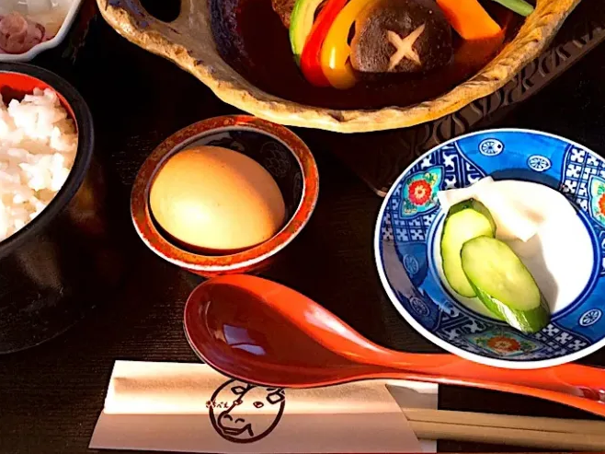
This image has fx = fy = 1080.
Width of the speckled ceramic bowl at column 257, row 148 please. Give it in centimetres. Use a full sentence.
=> The speckled ceramic bowl at column 257, row 148 has a width of 8.1 centimetres.
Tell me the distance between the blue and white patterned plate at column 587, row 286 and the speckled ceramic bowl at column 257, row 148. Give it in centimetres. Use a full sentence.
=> The speckled ceramic bowl at column 257, row 148 lies at a distance from the blue and white patterned plate at column 587, row 286 of about 15.1 centimetres.
